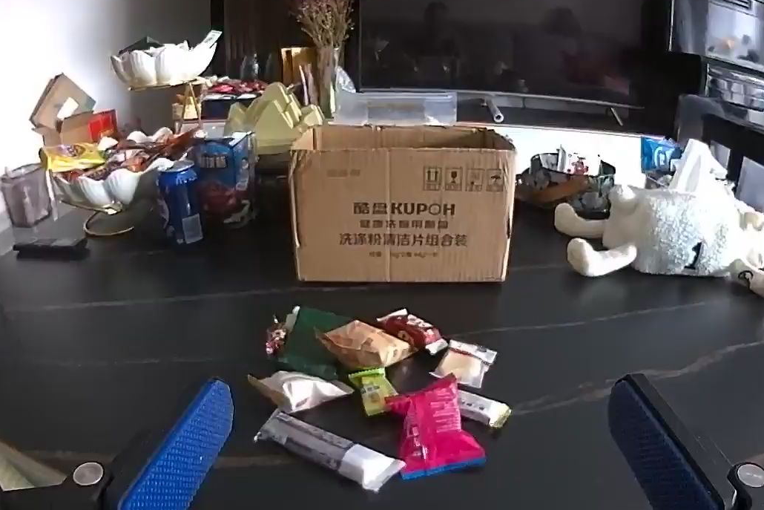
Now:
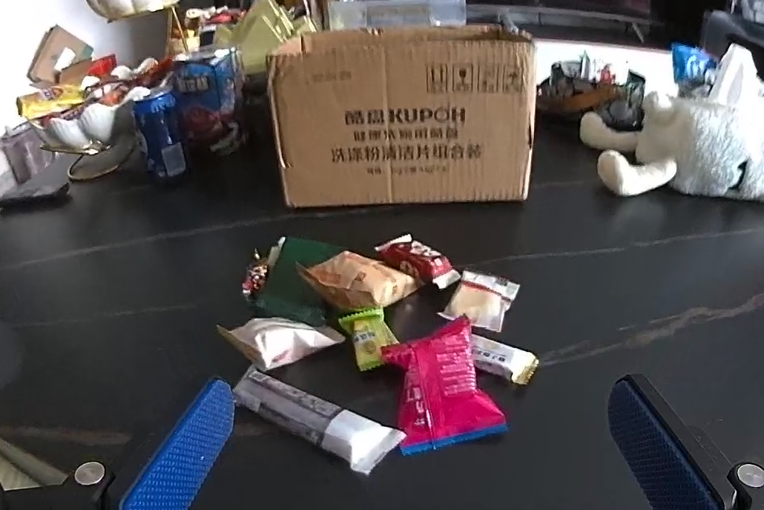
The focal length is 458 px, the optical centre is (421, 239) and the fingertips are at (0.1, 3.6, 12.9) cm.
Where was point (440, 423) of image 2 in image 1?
[433, 455]
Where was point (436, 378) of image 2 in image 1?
[429, 420]
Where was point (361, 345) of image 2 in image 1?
[368, 396]
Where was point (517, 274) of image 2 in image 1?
[495, 343]
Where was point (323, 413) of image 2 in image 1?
[340, 445]
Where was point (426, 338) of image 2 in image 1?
[421, 391]
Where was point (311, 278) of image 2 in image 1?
[327, 341]
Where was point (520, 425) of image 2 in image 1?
[496, 459]
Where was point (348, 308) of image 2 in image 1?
[357, 366]
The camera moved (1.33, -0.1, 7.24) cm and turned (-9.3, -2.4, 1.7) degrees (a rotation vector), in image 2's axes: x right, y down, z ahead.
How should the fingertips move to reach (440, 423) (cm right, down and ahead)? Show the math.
Match in image 1: (433, 455)
Lens distortion: too large to triangulate
Depth by eye ≈ 22.8 cm
Right of the camera ≈ 1.0 cm
Down from the camera ≈ 9.7 cm
From the fingertips = (right, down, depth) − fingertips = (1.0, 9.7, 22.8) − (0.1, 3.6, 12.9) = (0.9, 6.1, 9.9) cm
Would closing now pinch that exact spot? no
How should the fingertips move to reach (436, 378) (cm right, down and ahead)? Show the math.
Match in image 1: (429, 420)
Lens distortion: too large to triangulate
Depth by eye ≈ 23.7 cm
Right of the camera ≈ 0.8 cm
Down from the camera ≈ 7.4 cm
From the fingertips = (right, down, depth) − fingertips = (0.8, 7.4, 23.7) − (0.1, 3.6, 12.9) = (0.7, 3.8, 10.8) cm
Would closing now pinch that exact spot? no
